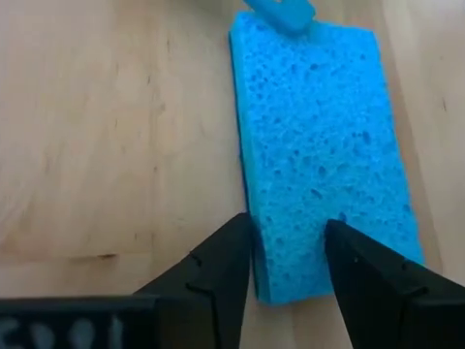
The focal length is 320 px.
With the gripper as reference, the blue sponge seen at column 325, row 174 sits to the right.
